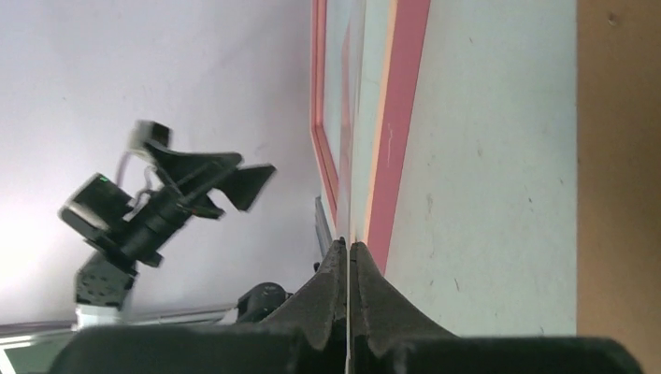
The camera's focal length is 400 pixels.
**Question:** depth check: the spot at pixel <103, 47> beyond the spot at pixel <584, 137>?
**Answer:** Yes.

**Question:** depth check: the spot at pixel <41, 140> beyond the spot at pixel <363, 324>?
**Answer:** Yes.

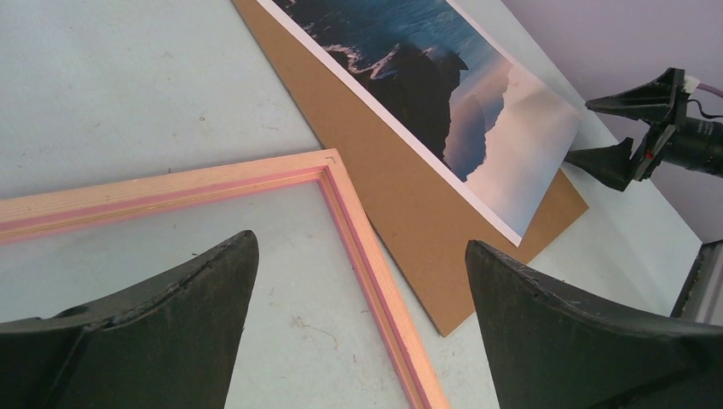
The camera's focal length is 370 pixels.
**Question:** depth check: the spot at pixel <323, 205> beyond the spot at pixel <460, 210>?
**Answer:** No.

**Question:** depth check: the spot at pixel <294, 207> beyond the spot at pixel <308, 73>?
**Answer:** No.

